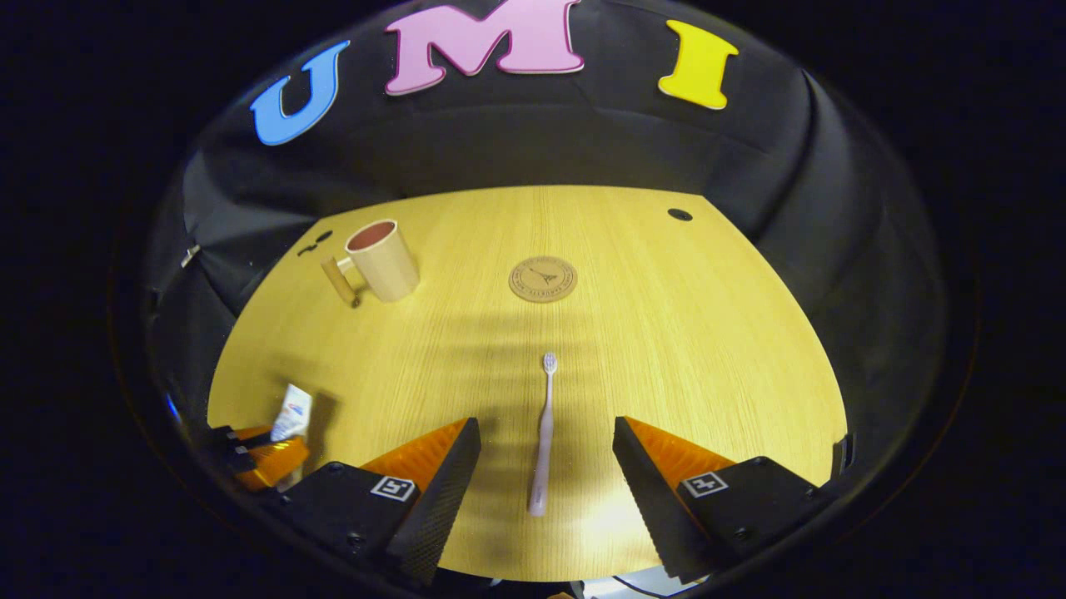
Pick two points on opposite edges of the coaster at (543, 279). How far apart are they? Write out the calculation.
Real size ≈ 9.2 cm
Edges: (509, 279), (576, 279)
Size in the image = 576 − 509 = 67 px
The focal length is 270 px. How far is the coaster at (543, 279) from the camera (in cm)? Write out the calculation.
Depth = focal length × real size ÷ size in the image = 270 × 9.2 ÷ 67 = 37.1 cm
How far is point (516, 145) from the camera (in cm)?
45.6
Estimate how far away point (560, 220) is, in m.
0.469
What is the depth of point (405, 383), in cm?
26.1
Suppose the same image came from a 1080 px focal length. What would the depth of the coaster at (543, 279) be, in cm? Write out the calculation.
Depth = focal length × real size ÷ size in the image = 1080 × 9.2 ÷ 67 = 148.3 cm
